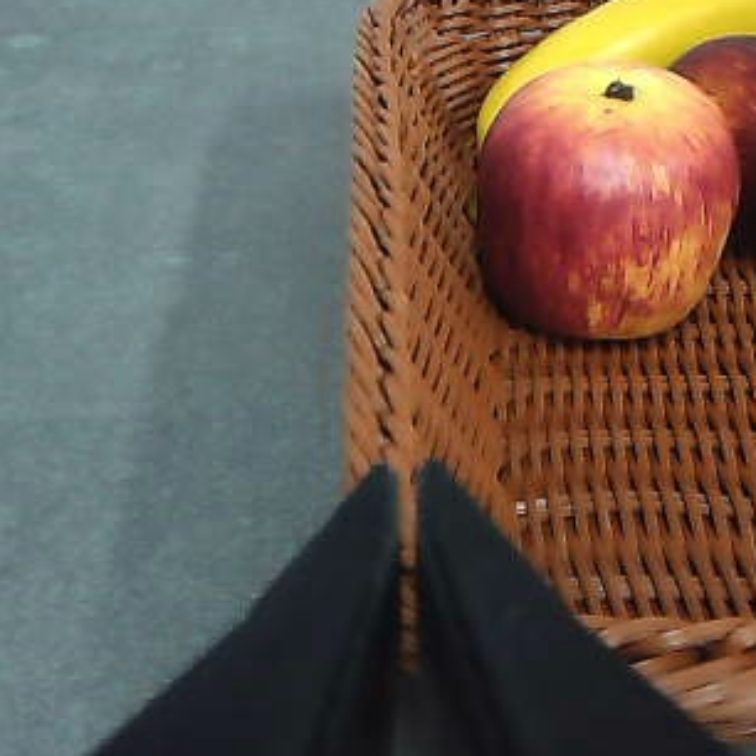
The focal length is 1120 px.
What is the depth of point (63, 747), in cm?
22.8
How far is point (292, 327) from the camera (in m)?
0.34
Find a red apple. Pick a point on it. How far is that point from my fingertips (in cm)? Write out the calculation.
Where the fingertips would meet: at (418, 495), depth ~ 12.3 cm
Red apple: at (606, 164), depth ~ 27.8 cm
Forward = object depth - fingertip depth = 27.8 - 12.3 = 15.5 cm
Right of the fingertips ~ 4.8 cm
Down from the fingertips ~ -4.5 cm
Distance = sqrt(forward**2 + right**2 + down**2) = sqrt(15.5**2 + 4.8**2 + (-4.5)**2) = 16.8 cm
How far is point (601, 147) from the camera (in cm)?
27.9
